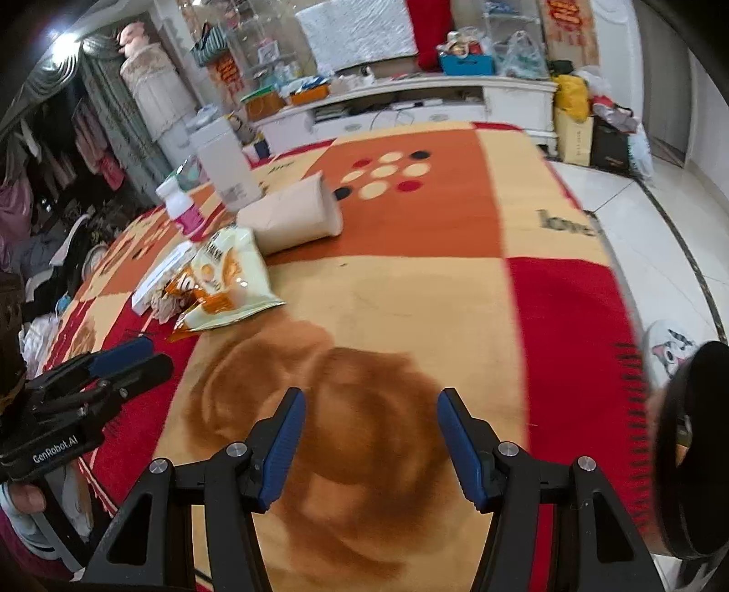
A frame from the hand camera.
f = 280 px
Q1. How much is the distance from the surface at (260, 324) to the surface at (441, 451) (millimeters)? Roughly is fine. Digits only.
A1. 162

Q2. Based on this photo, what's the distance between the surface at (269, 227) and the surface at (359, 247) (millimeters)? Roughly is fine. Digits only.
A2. 79

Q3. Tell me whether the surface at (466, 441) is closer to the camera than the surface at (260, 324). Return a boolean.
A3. True

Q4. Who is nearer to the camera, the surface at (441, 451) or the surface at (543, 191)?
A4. surface at (441, 451)

